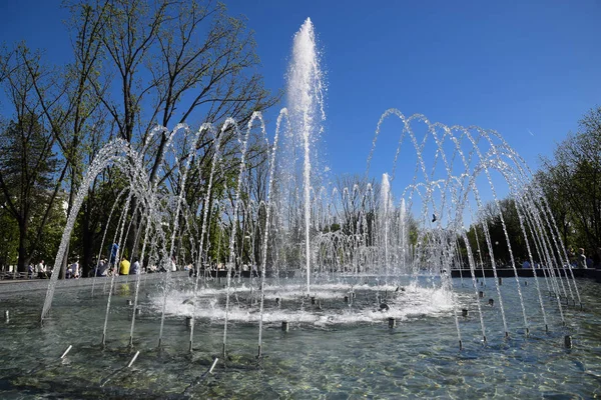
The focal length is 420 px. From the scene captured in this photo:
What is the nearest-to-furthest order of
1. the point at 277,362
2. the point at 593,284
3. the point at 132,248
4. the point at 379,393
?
the point at 379,393, the point at 277,362, the point at 593,284, the point at 132,248

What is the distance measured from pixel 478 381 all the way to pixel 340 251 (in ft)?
118

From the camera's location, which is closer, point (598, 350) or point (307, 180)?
point (598, 350)

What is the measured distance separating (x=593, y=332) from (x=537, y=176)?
29820 mm

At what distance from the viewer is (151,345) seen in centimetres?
591

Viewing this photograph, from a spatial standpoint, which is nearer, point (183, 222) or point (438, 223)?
point (438, 223)

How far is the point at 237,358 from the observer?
17.2 ft

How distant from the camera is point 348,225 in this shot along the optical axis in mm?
44281

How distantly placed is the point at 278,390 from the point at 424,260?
50.3 meters

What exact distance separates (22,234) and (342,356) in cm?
2157

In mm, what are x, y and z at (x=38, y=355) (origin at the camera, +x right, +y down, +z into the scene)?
(-3339, 1986, 5352)

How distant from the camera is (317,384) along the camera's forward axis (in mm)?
4285

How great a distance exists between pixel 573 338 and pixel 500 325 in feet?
4.29

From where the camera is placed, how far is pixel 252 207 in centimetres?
3406

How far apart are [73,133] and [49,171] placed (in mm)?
5414

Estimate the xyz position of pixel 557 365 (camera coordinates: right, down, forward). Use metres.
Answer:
(2.92, 1.89, 4.78)

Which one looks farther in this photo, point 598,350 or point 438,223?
point 438,223

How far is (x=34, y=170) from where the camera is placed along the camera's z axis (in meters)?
21.9

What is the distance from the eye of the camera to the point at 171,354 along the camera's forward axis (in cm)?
544

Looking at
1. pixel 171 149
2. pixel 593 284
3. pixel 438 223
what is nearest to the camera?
pixel 438 223

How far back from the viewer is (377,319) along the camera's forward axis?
8.23 metres

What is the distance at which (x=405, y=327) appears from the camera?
735cm

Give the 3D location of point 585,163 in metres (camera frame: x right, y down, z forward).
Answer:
(18.48, -2.37, 27.22)
